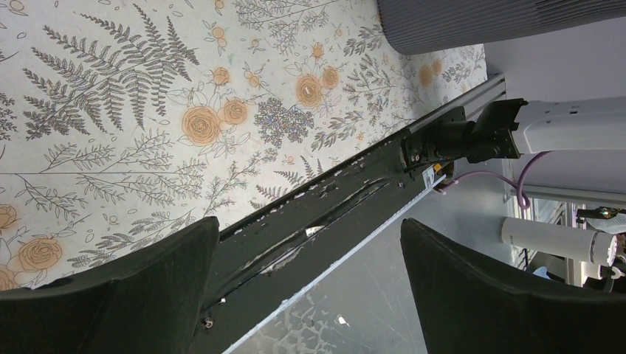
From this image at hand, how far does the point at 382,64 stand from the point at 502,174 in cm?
49.4

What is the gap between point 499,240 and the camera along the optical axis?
0.81 meters

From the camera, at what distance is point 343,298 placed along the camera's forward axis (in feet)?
1.56

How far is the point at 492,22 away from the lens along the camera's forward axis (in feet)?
1.22

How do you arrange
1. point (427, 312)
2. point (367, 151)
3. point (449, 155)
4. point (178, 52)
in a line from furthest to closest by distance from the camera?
point (449, 155)
point (367, 151)
point (178, 52)
point (427, 312)

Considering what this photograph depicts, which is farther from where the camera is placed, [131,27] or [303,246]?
[303,246]

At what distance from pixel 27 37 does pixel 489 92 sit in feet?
2.53

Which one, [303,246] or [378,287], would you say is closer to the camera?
[303,246]

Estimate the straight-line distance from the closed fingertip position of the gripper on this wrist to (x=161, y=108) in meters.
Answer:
0.23

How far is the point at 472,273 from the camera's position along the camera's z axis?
0.268 feet

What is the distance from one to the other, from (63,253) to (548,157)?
92.0 cm

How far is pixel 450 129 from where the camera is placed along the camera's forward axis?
1.755ft

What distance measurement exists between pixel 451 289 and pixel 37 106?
317 millimetres

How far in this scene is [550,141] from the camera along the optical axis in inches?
16.51

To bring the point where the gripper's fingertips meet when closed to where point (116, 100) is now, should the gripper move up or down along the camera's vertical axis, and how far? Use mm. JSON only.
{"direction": "up", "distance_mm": 90}

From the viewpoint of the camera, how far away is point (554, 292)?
2.43 inches

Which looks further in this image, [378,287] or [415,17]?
[378,287]

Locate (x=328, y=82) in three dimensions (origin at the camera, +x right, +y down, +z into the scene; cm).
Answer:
(1.8, -13.1, 42.5)

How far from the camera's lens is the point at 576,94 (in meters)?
0.66

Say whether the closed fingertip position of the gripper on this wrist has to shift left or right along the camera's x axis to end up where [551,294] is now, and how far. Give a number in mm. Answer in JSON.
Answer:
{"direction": "right", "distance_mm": 46}

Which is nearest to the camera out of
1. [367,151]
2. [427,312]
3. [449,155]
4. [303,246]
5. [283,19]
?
[427,312]

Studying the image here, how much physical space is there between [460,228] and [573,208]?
29.29 inches

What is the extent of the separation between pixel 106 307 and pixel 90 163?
0.26m

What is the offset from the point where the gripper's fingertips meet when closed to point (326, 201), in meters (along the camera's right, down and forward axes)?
(0.019, 0.011, 0.293)

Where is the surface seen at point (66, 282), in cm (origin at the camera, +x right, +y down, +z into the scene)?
(-6.0, 2.5, 7.6)

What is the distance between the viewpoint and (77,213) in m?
0.27

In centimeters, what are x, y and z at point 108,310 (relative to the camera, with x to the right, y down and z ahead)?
(-4.5, 2.9, 6.9)
